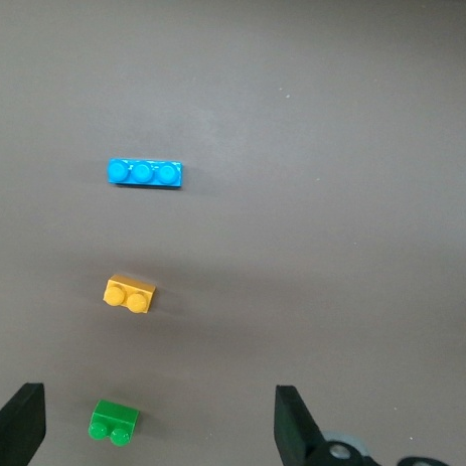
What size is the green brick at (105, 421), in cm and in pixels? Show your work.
True size: about 6.2 cm
Edges: (91, 417), (133, 429)
Size in pixels = sqrt((133 - 91)^2 + (429 - 417)^2) = 44 px
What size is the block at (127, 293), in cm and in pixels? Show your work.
True size: about 6.1 cm
Edges: (106, 287), (150, 300)
Size in pixels = sqrt((150 - 106)^2 + (300 - 287)^2) = 46 px
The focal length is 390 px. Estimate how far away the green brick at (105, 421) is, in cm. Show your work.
Depth = focal length * true size / size in pixels = 390 * 6.2 / 44 = 55.0 cm
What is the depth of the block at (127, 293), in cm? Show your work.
Depth = focal length * true size / size in pixels = 390 * 6.1 / 46 = 51.7 cm
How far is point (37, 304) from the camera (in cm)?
57.6
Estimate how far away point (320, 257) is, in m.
0.55
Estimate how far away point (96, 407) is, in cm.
57.5
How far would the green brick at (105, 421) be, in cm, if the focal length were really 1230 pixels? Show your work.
Depth = focal length * true size / size in pixels = 1230 * 6.2 / 44 = 173.3 cm
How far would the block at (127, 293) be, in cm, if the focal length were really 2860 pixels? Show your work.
Depth = focal length * true size / size in pixels = 2860 * 6.1 / 46 = 379.3 cm
